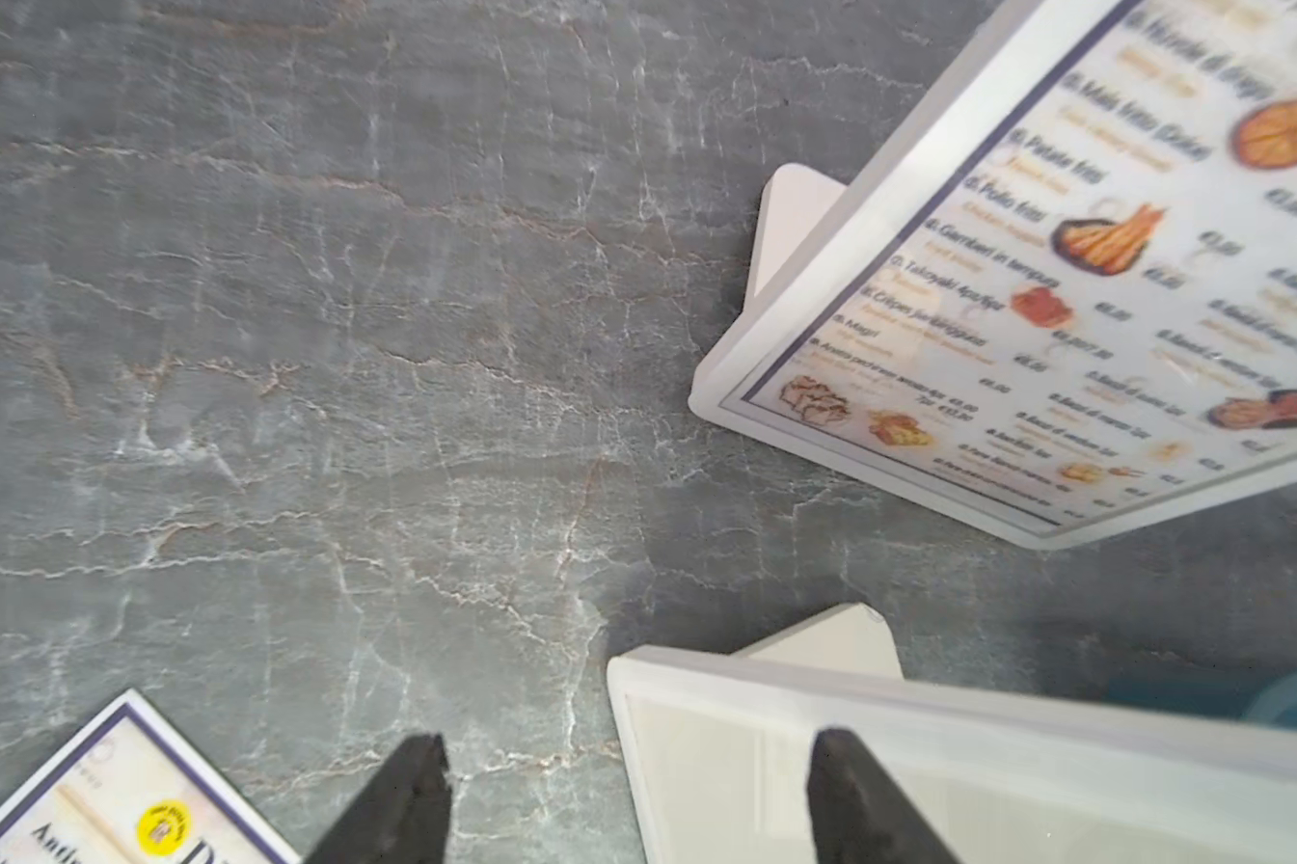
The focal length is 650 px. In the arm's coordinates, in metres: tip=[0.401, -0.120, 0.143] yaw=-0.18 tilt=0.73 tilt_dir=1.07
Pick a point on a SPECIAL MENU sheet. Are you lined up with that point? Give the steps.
SPECIAL MENU sheet: at (1221, 261)
Going straight down, the gripper lands at: (509, 653)
Error right in the picture: about 0.137 m
Error up in the picture: about 0.088 m
Picture right, in the arm's axes = (cos(yaw), sin(yaw)) = (cos(-0.18), sin(-0.18)) = (0.984, -0.179)
Picture up, in the arm's axes = (-sin(yaw), cos(yaw)) = (0.179, 0.984)
Move = error right * picture right + error up * picture up = 0.137 * (0.984, -0.179) + 0.088 * (0.179, 0.984) = (0.151, 0.062) m
New position = tip + move = (0.401, -0.120) + (0.151, 0.062) = (0.552, -0.058) m
Length of the move = sqrt(0.151^2 + 0.062^2) = 0.163 m
Lined up (within 0.02 m)? 0.163 >= 0.02, so no
